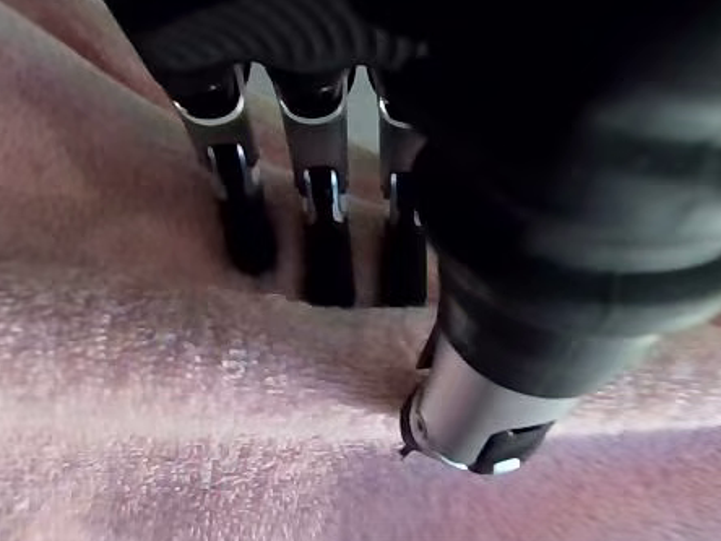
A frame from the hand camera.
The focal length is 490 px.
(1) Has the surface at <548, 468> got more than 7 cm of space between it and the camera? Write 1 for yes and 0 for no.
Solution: 1
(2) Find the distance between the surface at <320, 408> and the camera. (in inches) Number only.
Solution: 4.4
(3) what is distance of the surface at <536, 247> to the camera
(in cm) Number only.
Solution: 6.1
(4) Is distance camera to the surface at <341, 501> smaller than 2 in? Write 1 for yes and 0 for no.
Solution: 0
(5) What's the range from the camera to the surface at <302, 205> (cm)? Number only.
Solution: 14.5
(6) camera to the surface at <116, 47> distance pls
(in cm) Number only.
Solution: 16.0
